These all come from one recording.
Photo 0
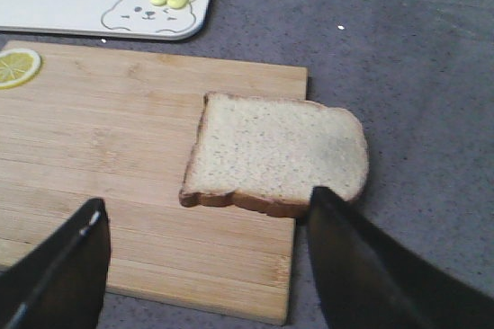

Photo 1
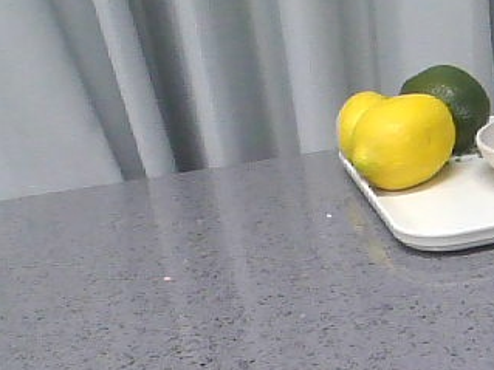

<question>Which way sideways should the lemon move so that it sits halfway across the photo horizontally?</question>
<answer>left</answer>
